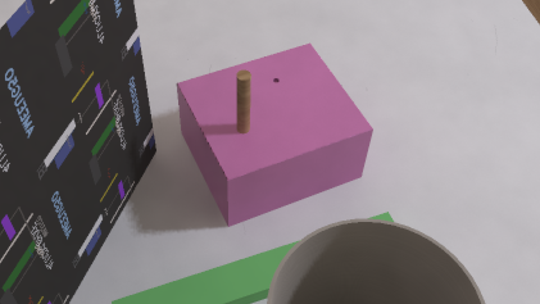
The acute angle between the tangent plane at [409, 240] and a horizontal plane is 90 deg.
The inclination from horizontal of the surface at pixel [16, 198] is 90 deg.
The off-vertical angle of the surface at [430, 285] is 1 deg.
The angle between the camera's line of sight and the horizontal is 52 deg.
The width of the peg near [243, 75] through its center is 8 millimeters.
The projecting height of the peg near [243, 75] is 45 millimeters.
